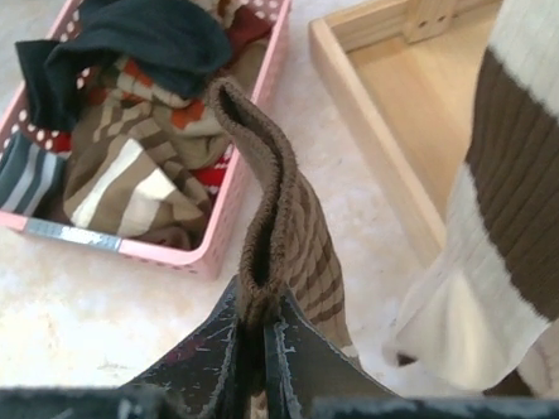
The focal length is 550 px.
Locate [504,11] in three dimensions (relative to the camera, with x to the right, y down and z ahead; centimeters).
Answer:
(6.7, -5.9, 16.2)

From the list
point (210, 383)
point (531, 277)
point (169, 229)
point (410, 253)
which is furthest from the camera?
point (410, 253)

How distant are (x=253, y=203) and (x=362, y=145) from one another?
11.5 cm

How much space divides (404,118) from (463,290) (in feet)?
1.06

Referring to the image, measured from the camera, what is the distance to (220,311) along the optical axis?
114 mm

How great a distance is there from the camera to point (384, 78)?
0.54 meters

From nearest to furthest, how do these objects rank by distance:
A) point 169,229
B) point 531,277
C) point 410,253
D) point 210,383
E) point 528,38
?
point 210,383, point 528,38, point 531,277, point 169,229, point 410,253

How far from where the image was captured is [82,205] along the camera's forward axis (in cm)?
42.2

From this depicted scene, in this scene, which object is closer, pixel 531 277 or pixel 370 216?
pixel 531 277

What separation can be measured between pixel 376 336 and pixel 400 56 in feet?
0.94

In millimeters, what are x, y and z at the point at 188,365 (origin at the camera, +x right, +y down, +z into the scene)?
(-14, 24, 85)

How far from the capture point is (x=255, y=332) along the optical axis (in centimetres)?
10.5

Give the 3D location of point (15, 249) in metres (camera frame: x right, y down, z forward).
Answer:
(-0.242, 0.037, 0.498)

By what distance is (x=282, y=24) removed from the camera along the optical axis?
0.48m

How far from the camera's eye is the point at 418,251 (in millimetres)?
462

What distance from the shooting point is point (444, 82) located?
538mm

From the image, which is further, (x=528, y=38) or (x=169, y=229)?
(x=169, y=229)

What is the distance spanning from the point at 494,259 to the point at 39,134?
1.417 ft

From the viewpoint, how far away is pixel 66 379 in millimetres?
443

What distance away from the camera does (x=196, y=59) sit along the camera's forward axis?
461mm

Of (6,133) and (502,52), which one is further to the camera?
(6,133)

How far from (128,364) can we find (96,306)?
0.196ft

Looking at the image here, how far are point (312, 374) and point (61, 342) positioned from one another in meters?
0.43
